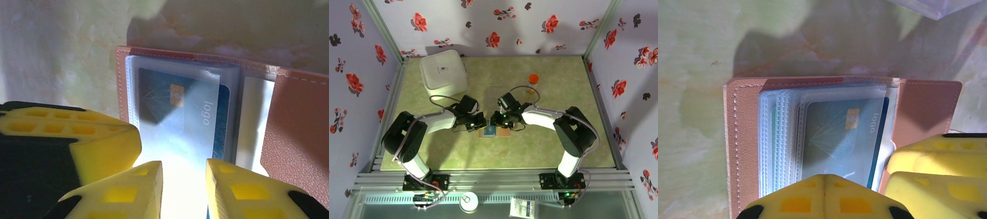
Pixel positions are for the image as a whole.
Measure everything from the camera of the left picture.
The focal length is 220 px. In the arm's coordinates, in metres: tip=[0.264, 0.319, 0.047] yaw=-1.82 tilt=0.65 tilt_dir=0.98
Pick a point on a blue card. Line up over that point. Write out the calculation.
Blue card: pixel (184, 103)
Spot straight below the gripper: (204, 152)
Gap right in the image ≈ -0.012 m
Gap up in the image ≈ 0.023 m
Image right, in the arm's axes = (cos(yaw), sin(yaw)) = (cos(-1.82), sin(-1.82)) = (-0.247, -0.969)
Image up, in the arm's axes = (-sin(yaw), cos(yaw)) = (0.969, -0.247)
Move = gap right · image right + gap up · image up = -0.012 · (-0.247, -0.969) + 0.023 · (0.969, -0.247) = (0.025, 0.006) m
Target = tip + move = (0.264, 0.319) + (0.025, 0.006) = (0.289, 0.325) m
Distance to move = √(0.025² + 0.006²) = 0.026 m
Already lined up (within 0.02 m)? 0.026 ≥ 0.02, so no
